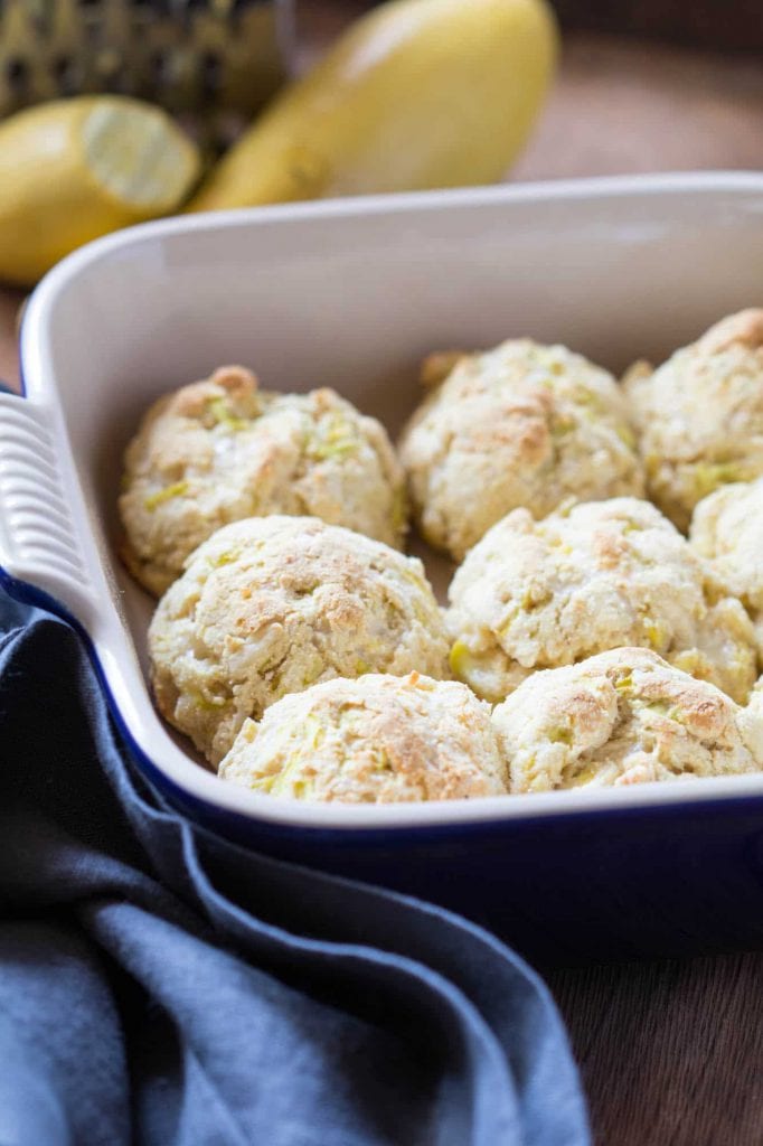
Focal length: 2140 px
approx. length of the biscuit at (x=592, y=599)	0.07m
